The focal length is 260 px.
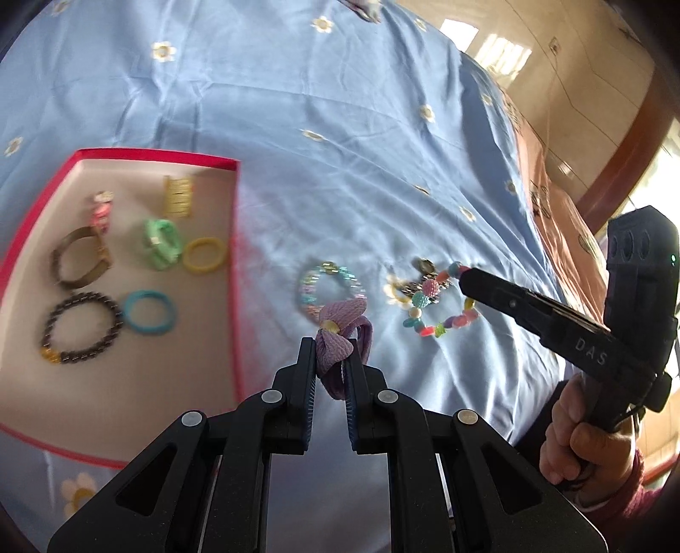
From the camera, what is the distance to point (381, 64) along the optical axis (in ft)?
1.451

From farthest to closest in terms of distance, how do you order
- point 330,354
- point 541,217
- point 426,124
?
point 541,217
point 426,124
point 330,354

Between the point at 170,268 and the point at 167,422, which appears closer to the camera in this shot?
the point at 167,422

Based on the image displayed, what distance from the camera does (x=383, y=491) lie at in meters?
0.133

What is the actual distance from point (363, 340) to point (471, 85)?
88.4 centimetres

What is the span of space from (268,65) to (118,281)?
45.8 cm

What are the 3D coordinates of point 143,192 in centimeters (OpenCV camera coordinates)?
(-19.1, -9.0, 21.1)

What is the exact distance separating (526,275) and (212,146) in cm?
57.9

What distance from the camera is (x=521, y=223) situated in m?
0.578

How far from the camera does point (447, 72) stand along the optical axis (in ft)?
1.691

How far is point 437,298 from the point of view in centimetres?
28.1

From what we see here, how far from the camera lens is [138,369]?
13.1cm

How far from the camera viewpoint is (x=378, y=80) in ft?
1.498

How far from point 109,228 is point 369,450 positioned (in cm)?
25.7

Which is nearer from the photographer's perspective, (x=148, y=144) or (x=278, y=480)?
(x=278, y=480)

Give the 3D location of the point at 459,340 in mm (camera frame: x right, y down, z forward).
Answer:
(137, 64, 244)

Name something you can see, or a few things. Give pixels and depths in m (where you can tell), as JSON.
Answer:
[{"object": "pastel bead bracelet", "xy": [329, 289]}, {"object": "dark bead bracelet", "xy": [80, 332]}, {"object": "purple bow hair tie", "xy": [340, 335]}, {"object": "blue ring", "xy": [150, 312]}, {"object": "red box", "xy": [233, 272], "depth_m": 0.187}]

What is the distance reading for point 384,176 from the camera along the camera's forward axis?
39.1 centimetres
